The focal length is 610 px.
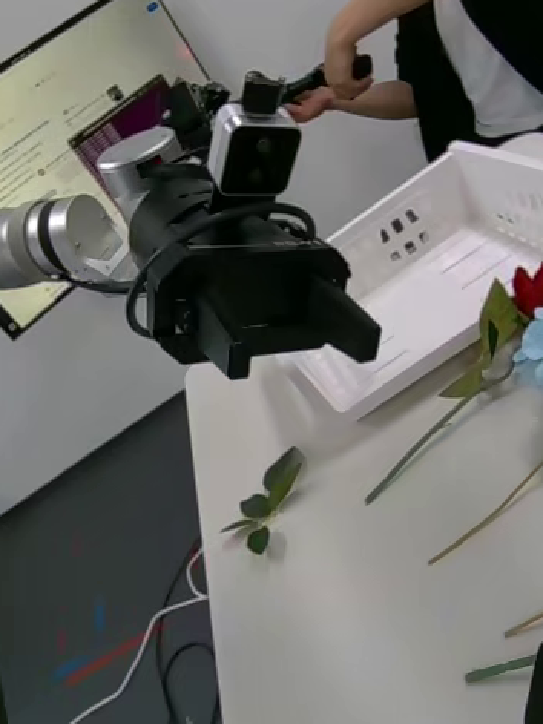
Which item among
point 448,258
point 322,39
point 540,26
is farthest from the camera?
point 322,39

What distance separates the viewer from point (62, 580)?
2278mm

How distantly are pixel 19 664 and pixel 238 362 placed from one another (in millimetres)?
2208

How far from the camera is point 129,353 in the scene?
269.5cm

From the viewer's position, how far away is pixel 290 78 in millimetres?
2359

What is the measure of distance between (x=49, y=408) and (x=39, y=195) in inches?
45.65

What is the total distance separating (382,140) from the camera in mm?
2512

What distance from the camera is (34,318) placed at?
1.92 metres

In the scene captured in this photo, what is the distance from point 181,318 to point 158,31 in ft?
6.81

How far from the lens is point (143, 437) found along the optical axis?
2.77 meters

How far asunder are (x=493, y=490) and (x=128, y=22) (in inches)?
80.16

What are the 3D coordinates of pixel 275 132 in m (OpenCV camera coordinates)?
(0.002, -0.120, 0.316)

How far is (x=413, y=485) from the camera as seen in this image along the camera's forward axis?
0.60 meters

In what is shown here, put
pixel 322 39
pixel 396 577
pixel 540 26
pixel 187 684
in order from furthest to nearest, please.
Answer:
pixel 322 39, pixel 187 684, pixel 540 26, pixel 396 577

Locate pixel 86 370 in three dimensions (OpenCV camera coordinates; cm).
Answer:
(-83.2, 3.7, 268.7)

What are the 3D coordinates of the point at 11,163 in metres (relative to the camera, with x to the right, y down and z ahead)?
(-0.810, -0.620, 1.843)

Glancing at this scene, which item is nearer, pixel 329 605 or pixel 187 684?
pixel 329 605

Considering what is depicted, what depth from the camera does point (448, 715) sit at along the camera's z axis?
42.6cm

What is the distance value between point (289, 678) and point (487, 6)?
1162 mm

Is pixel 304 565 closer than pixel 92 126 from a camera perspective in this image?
Yes

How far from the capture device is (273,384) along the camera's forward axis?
89.5 cm

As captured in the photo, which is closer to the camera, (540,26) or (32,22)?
(540,26)

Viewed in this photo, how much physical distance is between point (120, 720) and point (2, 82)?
188.6 centimetres
